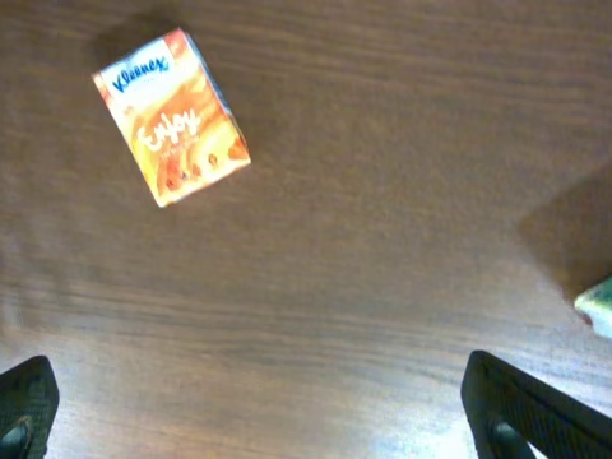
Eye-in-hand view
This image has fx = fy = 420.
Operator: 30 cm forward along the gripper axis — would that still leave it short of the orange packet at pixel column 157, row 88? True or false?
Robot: False.
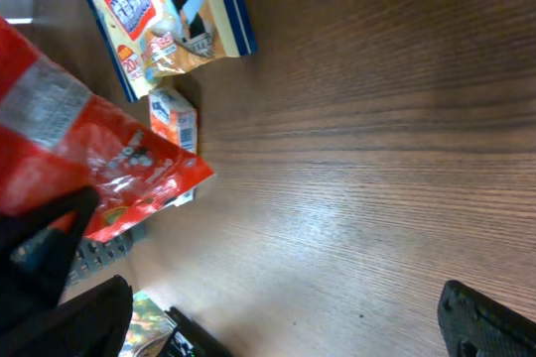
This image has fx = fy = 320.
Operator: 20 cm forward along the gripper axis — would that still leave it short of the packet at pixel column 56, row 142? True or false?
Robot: False.
